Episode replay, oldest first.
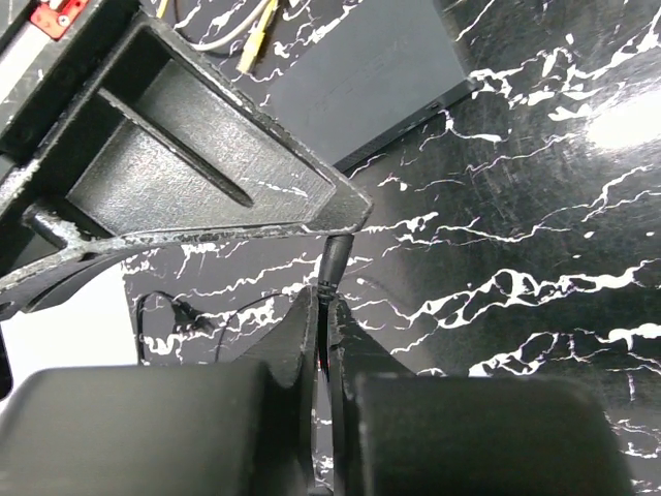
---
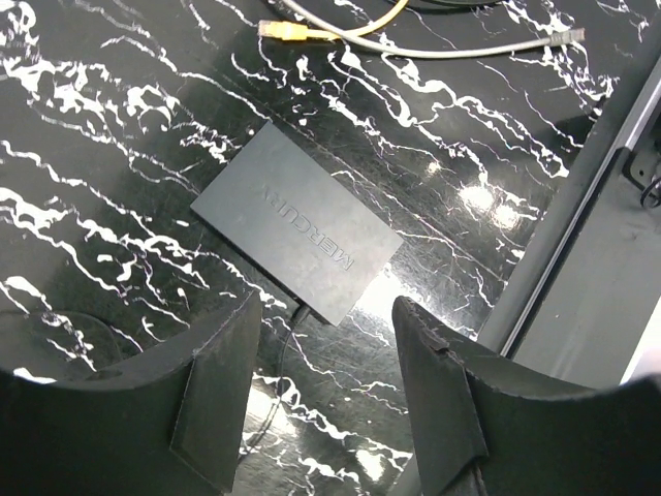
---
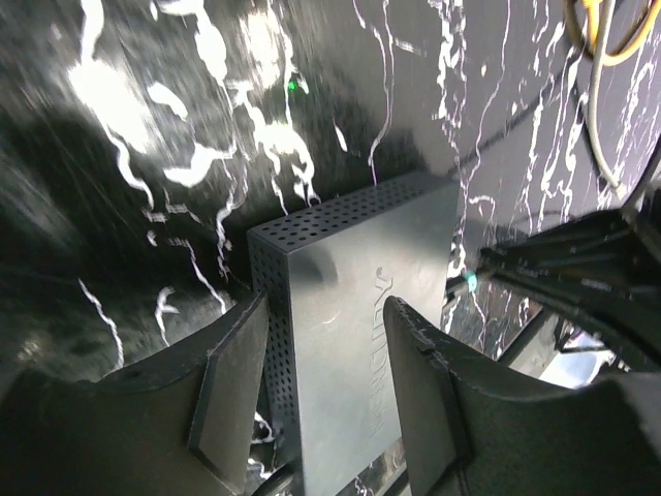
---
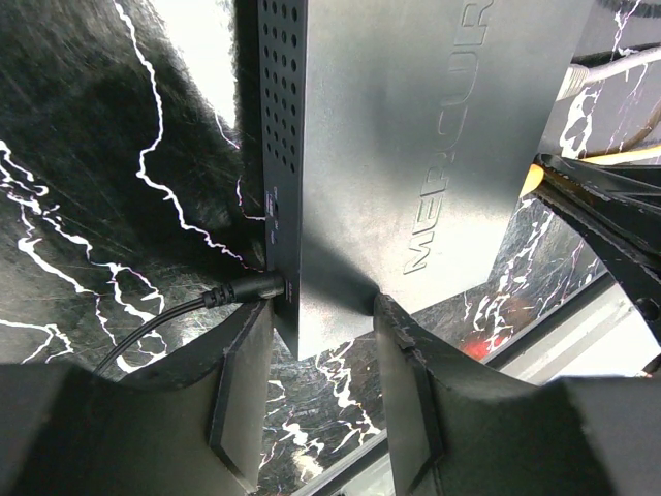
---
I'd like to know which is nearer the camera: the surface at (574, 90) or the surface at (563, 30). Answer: surface at (563, 30)
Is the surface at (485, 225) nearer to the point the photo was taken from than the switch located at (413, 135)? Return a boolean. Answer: false
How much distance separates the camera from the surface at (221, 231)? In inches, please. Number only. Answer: 5.0
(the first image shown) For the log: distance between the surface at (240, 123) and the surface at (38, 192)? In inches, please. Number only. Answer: 2.3
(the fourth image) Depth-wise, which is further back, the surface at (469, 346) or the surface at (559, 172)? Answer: surface at (469, 346)
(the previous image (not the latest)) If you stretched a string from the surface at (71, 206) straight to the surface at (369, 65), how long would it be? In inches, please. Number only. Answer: 4.5
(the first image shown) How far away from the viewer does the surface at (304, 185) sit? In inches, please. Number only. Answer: 4.6
